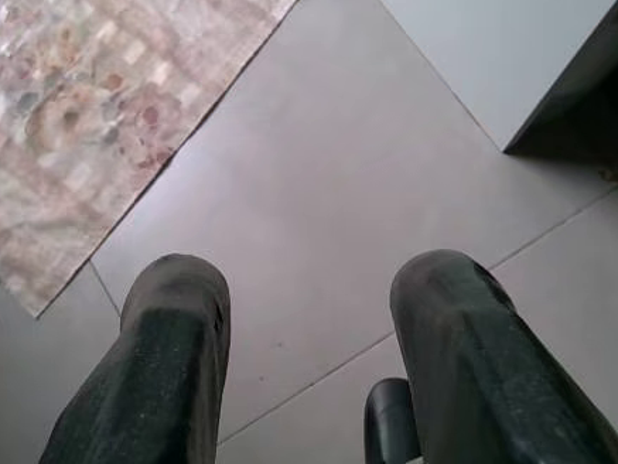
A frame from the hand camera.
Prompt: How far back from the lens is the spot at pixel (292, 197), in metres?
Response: 0.703 metres, roughly.

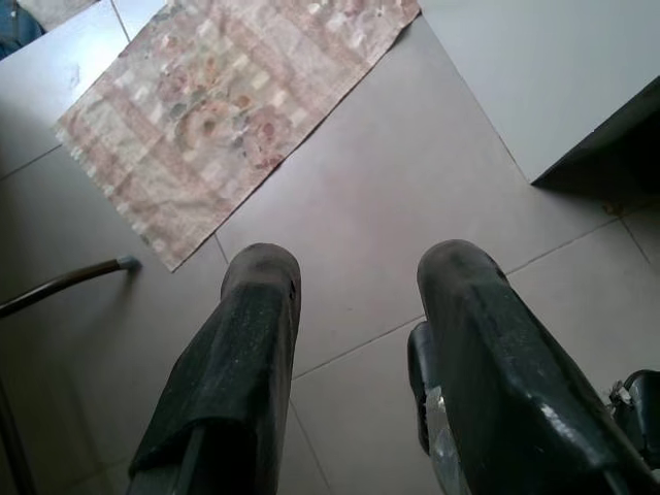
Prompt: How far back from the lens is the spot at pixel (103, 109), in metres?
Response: 0.777 metres, roughly.

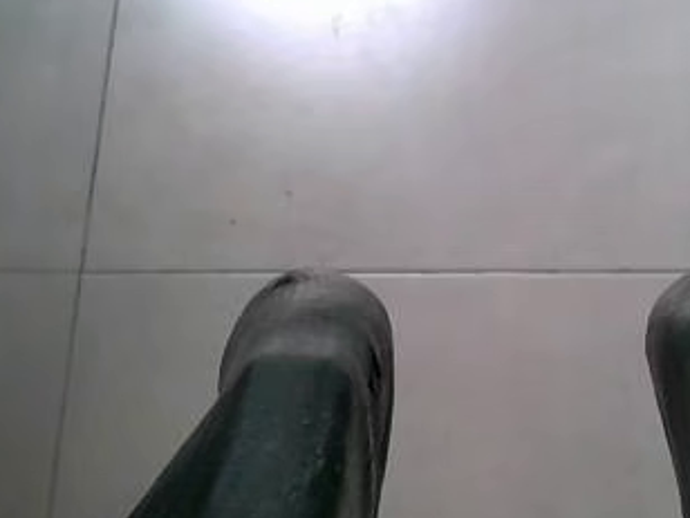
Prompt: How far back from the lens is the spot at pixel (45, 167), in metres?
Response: 0.736 metres, roughly.

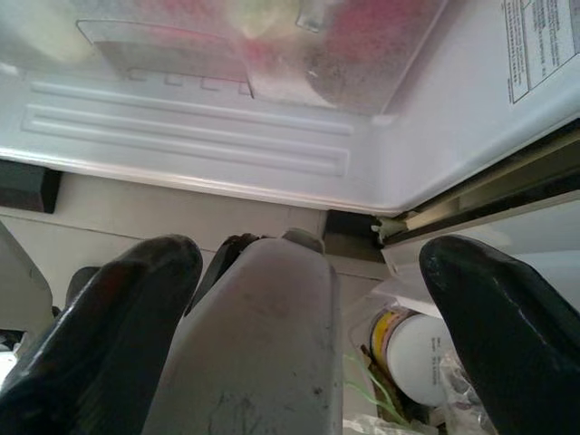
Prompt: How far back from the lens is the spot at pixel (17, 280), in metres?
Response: 0.348 metres, roughly.

